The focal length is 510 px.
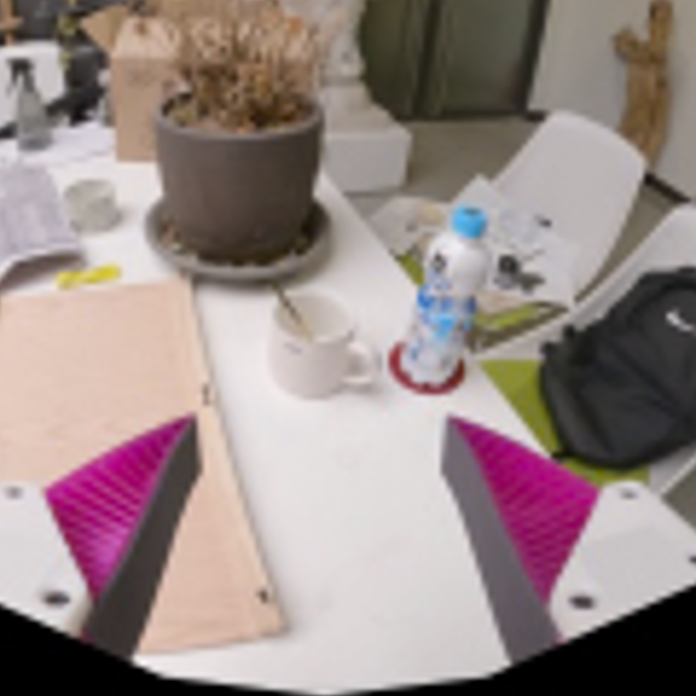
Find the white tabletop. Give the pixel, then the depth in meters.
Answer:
(345, 461), 0.484 meters

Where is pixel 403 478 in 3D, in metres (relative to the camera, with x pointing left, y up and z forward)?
(-0.053, -0.128, 0.477)

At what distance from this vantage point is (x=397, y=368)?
1.905 feet

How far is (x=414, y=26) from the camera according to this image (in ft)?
9.380

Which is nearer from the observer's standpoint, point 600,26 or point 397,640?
point 397,640

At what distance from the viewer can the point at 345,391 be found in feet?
1.801

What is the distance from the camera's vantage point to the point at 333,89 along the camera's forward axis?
2.195m

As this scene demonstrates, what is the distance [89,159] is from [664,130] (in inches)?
134.39

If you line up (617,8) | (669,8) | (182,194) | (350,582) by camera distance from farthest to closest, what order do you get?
1. (617,8)
2. (669,8)
3. (182,194)
4. (350,582)

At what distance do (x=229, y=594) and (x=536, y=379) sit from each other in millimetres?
821

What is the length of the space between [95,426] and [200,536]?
159 millimetres

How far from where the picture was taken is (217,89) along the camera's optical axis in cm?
55.1

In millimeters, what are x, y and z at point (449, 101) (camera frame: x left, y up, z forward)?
(-784, 1806, 3415)

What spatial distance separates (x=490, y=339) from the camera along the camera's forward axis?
1.098 m

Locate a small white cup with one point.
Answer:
(321, 327)

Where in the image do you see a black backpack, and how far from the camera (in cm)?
(646, 362), 82.3 cm

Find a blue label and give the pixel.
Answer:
[443, 298]

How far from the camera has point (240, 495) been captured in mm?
423

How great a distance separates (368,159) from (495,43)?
1.947 meters

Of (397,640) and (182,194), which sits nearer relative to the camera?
(397,640)

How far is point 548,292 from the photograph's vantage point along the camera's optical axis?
1.156 m
